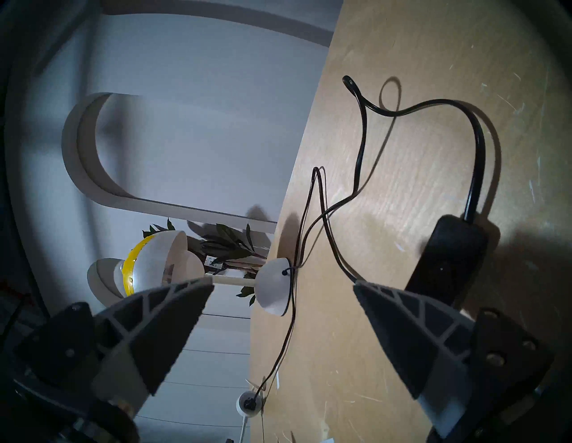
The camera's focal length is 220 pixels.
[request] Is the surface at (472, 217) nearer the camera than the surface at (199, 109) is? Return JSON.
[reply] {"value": true}
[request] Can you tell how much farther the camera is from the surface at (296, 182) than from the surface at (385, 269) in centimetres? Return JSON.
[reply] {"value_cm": 30.7}
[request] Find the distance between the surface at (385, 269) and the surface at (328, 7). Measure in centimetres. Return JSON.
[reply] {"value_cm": 177.0}
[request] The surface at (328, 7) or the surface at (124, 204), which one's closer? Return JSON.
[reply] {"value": "surface at (328, 7)"}
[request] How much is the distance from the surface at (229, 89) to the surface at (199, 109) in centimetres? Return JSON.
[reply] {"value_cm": 31.2}
